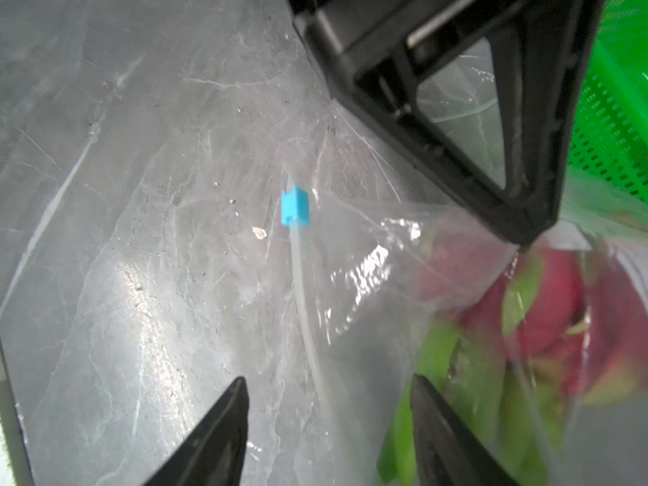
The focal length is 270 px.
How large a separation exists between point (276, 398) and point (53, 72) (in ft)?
1.125

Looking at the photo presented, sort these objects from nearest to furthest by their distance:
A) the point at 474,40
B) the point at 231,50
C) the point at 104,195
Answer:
1. the point at 474,40
2. the point at 104,195
3. the point at 231,50

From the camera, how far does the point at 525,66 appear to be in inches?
2.85

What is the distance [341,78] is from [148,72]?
29.8 centimetres

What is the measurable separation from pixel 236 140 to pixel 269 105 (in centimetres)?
5.0

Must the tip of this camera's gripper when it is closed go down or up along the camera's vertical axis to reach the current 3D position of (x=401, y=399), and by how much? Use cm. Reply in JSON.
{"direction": "down", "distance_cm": 5.6}

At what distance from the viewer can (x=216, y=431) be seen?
7.0 cm

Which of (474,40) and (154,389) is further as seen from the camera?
(154,389)

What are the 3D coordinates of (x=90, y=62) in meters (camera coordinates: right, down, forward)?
(-0.227, -0.164, 0.260)

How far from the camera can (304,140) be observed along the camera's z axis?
26.7cm

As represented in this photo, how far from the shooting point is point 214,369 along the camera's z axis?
206mm

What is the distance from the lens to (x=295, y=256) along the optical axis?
0.237 metres

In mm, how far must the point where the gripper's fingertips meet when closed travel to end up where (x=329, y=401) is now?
130

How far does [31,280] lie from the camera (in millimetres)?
205

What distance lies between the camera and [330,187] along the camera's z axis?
25.7 cm

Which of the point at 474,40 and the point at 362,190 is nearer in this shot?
the point at 474,40

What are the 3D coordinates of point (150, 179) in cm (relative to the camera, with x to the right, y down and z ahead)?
(-15.3, -5.2, 23.7)

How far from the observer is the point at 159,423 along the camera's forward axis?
19.3 centimetres

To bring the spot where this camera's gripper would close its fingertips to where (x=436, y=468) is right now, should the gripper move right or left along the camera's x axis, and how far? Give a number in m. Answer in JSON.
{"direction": "right", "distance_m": 0.032}

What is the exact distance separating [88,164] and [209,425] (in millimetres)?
262

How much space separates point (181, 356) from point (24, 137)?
22.6cm

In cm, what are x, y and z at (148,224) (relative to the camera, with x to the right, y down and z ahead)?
(-14.7, -1.5, 22.7)

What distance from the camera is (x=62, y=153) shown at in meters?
0.233

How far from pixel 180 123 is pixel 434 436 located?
29.0 cm

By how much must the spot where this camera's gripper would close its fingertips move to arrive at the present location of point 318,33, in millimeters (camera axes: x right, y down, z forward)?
(-1, -92, -36)

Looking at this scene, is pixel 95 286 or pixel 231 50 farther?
pixel 231 50

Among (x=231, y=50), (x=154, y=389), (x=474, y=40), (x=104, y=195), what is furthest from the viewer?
(x=231, y=50)
